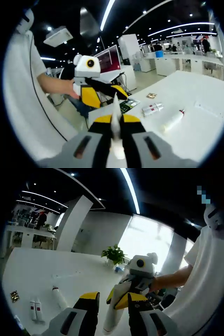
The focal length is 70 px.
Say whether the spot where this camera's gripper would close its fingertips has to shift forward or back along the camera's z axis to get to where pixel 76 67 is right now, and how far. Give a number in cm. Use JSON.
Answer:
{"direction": "forward", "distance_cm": 5.2}

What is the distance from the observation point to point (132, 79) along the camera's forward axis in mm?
2184

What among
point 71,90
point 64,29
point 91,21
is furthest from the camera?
point 64,29

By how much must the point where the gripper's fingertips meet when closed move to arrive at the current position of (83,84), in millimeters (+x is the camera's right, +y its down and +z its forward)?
(-80, -49, 13)

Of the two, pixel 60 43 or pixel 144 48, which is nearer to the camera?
pixel 60 43

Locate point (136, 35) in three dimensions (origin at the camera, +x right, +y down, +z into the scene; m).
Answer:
(1.485, -3.526, 4.666)

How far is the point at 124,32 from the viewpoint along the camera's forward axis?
406.0 cm

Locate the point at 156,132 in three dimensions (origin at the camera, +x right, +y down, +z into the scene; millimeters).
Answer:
(166, 212, 218)

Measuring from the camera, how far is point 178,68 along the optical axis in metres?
2.151

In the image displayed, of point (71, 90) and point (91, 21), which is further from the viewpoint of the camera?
point (91, 21)

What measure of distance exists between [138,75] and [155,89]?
3.029 metres

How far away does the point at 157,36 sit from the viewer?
4.521 meters

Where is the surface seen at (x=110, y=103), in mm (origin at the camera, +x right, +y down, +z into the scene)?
(-168, 538, 1756)

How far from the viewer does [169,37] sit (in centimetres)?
375.8

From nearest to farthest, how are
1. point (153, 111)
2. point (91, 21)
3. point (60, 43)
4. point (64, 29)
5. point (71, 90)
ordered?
point (71, 90) < point (153, 111) < point (91, 21) < point (64, 29) < point (60, 43)

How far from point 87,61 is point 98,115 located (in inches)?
15.29

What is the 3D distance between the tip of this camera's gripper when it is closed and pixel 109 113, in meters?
0.360

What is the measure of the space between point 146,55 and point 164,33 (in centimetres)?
325.6

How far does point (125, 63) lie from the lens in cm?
513.2

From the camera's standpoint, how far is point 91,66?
0.653ft

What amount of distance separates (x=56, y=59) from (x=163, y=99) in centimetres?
608.1

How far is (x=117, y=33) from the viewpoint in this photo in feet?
13.531

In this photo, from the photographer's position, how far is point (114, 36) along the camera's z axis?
4396mm

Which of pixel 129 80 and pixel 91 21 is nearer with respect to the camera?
pixel 91 21

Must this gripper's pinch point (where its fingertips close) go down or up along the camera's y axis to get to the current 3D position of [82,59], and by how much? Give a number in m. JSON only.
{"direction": "up", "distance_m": 0.117}

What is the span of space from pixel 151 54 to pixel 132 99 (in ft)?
10.646

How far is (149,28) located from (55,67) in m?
7.420
